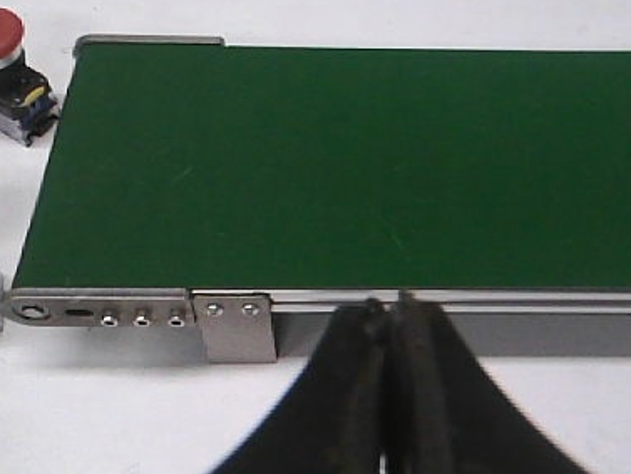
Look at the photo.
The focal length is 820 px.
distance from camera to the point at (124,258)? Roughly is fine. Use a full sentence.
The point at (124,258) is at a depth of 37 cm.

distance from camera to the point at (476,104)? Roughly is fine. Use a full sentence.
The point at (476,104) is at a depth of 42 cm.

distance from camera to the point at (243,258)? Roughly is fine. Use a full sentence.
The point at (243,258) is at a depth of 37 cm.

